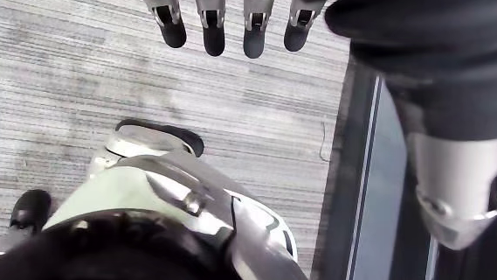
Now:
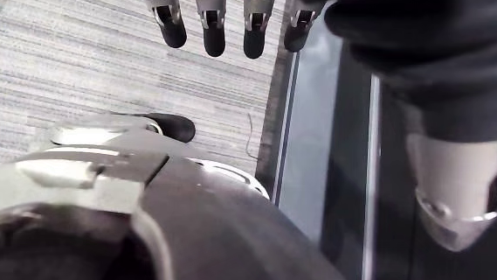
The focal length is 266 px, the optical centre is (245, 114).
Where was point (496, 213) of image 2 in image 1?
on the gripper
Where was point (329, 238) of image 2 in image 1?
[403, 236]
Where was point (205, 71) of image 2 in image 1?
[283, 83]
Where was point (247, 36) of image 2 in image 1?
on the gripper
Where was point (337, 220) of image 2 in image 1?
[410, 221]
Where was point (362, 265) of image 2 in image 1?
[428, 255]
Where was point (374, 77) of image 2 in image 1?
hidden
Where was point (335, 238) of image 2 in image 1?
[408, 235]
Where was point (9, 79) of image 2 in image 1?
[120, 106]
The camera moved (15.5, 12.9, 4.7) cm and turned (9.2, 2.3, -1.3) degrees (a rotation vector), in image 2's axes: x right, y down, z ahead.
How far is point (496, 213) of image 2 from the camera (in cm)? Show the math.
In image 1: it moves with the camera, so can't triangulate
Depth by eye: about 8.2 cm
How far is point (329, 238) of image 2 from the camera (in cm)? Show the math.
In image 1: (403, 236)
Lens distortion: small
Corrected for the turn = (403, 236) rotated by (-9.2, -2.3, 1.3) degrees = (399, 292)
Parallax in x = 399 - 329 = 70 px
Pixels from centre = 399 - 245 = 154 px
Depth = (focal length * move right - pixels from centre * move ahead) / parallax = (266 * 15.5 - 154 * 4.7) / 70 = (4123 - 723.8) / 70 = 3399.2 / 70 = 48.6 cm
